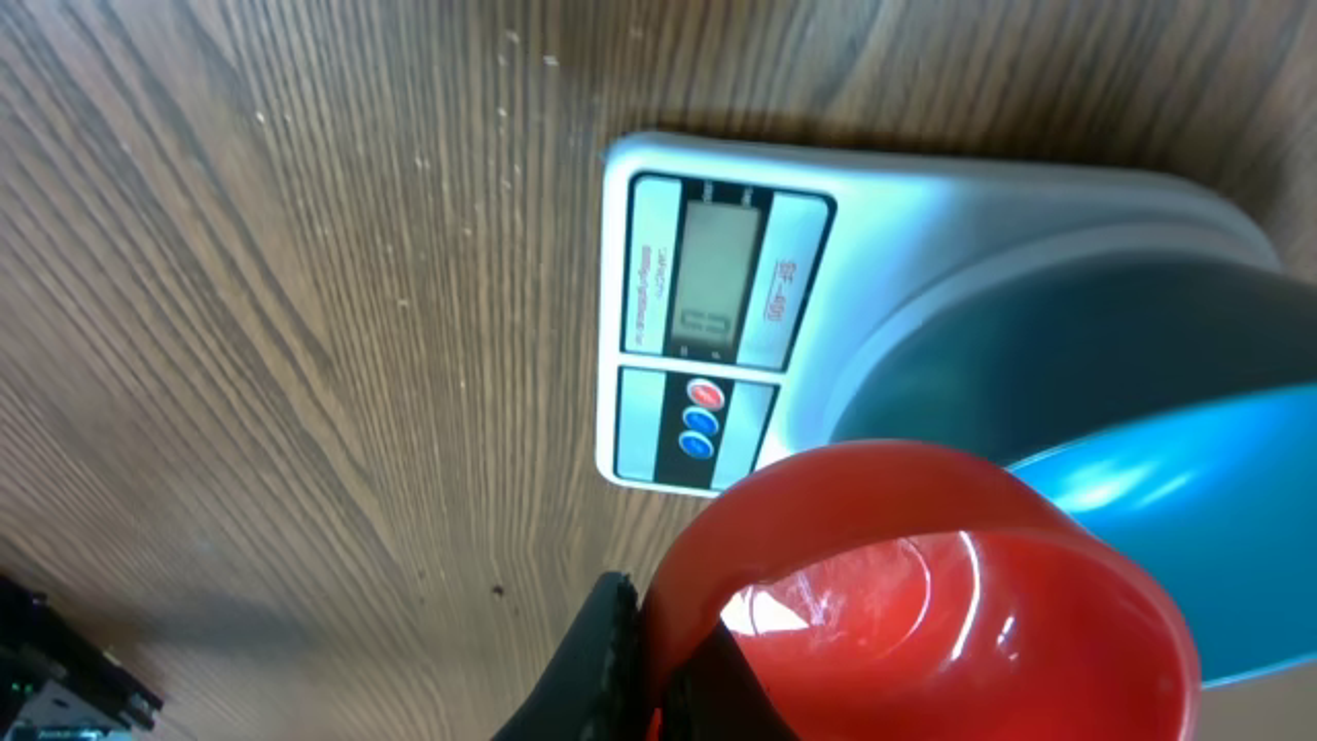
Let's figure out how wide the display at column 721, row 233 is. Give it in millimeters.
20 mm.
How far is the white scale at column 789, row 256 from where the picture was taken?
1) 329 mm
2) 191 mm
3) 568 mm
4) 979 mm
2
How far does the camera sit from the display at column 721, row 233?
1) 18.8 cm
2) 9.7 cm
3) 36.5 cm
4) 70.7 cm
1
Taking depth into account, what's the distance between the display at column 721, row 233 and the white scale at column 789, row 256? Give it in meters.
0.021 m.
